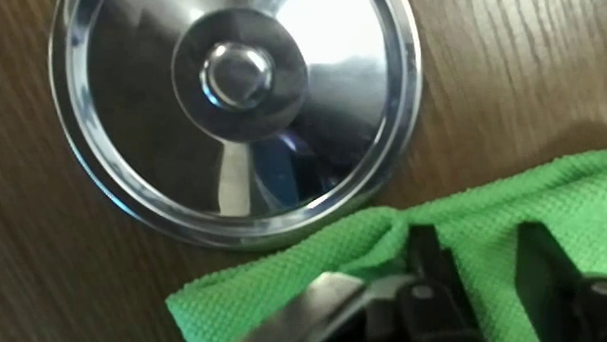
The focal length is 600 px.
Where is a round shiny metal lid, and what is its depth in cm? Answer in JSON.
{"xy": [236, 78], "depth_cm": 16.6}
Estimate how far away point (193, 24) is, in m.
0.162
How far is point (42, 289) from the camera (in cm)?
17.8
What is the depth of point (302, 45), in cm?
16.5
